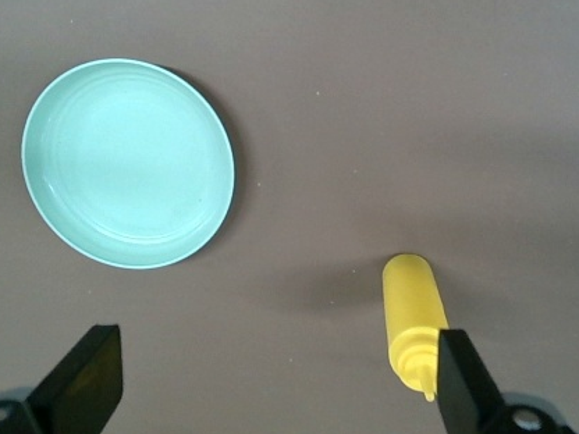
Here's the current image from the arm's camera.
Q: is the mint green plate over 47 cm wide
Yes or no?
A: no
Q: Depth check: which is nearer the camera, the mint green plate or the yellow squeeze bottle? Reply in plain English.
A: From the camera's viewpoint, the closer of the mint green plate and the yellow squeeze bottle is the yellow squeeze bottle.
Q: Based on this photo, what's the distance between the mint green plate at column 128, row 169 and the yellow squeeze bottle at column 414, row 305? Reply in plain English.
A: From the mint green plate at column 128, row 169 to the yellow squeeze bottle at column 414, row 305 it is 29.0 cm.
